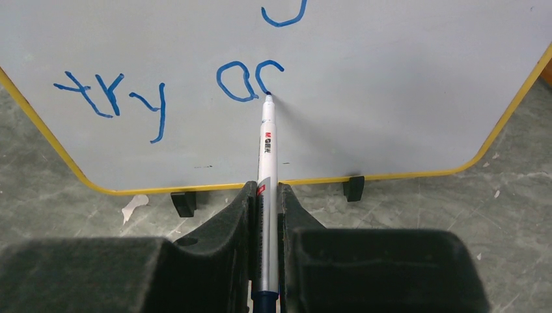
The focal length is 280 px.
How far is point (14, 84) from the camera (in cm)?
17.5
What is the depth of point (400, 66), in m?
0.182
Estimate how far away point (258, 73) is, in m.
0.180
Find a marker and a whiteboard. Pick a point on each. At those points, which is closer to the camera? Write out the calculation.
Marker: at (265, 282), depth ≈ 10.0 cm
Whiteboard: at (396, 85), depth ≈ 19.2 cm
Compare the depths: 10.0 < 19.2
Answer: marker
